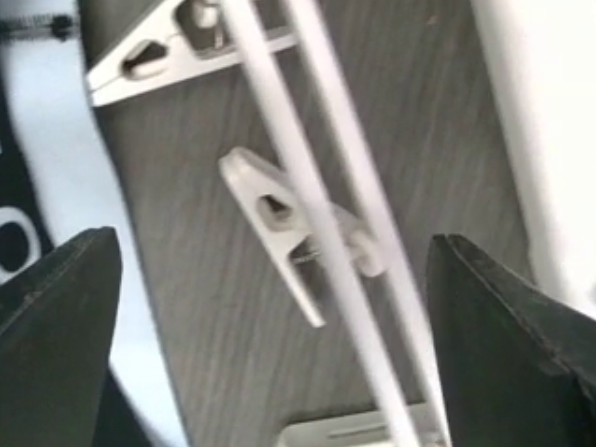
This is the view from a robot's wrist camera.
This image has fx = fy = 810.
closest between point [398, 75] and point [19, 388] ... point [19, 388]
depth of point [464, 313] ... 11.9cm
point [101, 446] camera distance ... 22.5cm
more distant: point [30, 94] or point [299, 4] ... point [30, 94]
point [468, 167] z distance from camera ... 22.6cm
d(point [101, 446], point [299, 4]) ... 13.4cm
